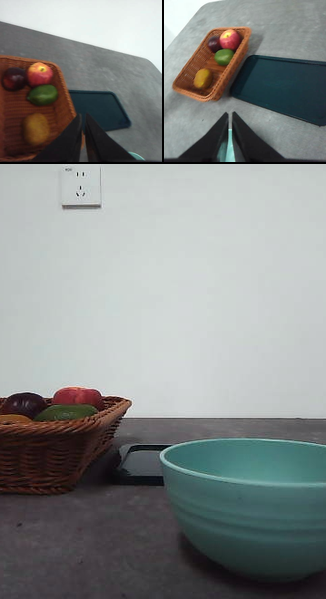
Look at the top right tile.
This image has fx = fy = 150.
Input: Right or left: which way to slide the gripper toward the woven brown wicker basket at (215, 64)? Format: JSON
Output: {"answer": "left"}
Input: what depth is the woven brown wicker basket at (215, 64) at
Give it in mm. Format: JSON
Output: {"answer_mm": 557}
